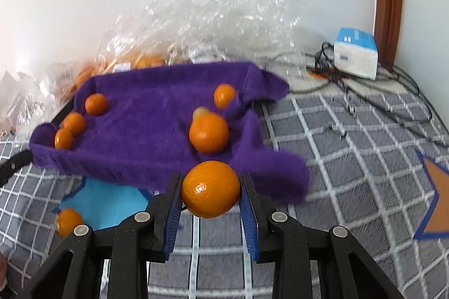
Judging sizes from this photo as if everything were the same distance away, would you overestimate or underestimate the size of the tangerine at (x=224, y=94) relative to the small orange at (x=211, y=187)? Format: JSON
=> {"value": "underestimate"}
Scrolling through this picture from its upper end, which of the small orange at (x=211, y=187) or the tangerine at (x=224, y=94) do you come across first? Format: JSON
=> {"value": "the tangerine"}
If someone blew on the purple towel at (x=137, y=143) from the side facing the middle of the photo, which way would it drift in the image, left or right? Format: JSON
=> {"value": "left"}
